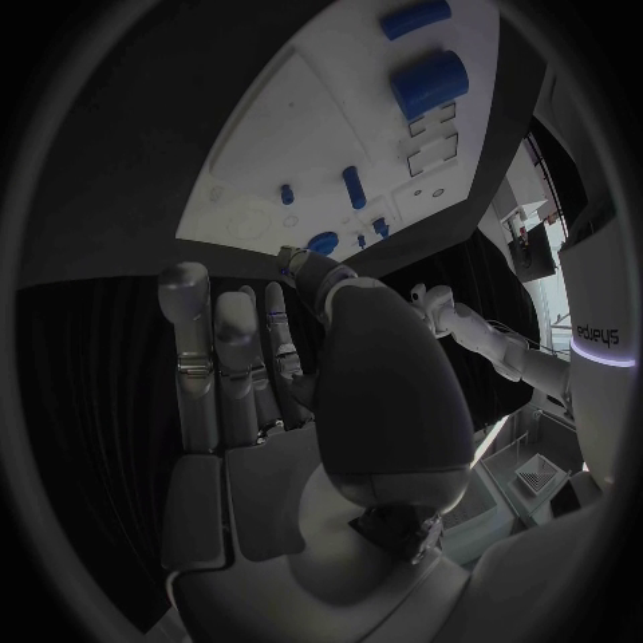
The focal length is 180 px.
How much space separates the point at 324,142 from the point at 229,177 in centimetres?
8.6

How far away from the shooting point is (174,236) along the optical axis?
6.98 inches

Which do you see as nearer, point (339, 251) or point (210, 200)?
point (210, 200)

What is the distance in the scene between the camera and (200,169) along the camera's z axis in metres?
0.124

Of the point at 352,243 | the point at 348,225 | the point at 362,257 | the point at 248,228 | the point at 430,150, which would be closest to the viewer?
the point at 430,150

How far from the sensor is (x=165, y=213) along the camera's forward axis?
0.466ft

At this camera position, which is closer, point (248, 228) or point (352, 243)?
point (248, 228)

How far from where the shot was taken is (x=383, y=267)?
24.96 inches

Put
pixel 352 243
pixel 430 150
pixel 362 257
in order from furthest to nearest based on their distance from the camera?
pixel 362 257 → pixel 352 243 → pixel 430 150

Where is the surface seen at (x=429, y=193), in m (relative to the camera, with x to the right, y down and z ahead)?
(0.188, -0.170, 0.240)

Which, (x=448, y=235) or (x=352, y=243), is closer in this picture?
(x=352, y=243)

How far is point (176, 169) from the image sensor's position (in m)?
0.110

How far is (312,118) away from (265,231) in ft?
0.513

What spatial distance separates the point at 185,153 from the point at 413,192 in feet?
0.966

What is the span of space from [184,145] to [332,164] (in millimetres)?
136

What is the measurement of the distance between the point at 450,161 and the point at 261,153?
0.817 feet

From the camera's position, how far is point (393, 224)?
1.071 ft

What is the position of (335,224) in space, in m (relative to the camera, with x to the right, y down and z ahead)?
(0.031, -0.127, 0.282)

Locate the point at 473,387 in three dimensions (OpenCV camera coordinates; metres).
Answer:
(1.166, 0.401, 1.012)

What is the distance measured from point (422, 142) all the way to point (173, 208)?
26.9cm

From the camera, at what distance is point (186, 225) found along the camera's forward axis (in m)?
0.169

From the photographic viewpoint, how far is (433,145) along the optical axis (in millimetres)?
137

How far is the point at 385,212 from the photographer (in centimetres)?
28.0
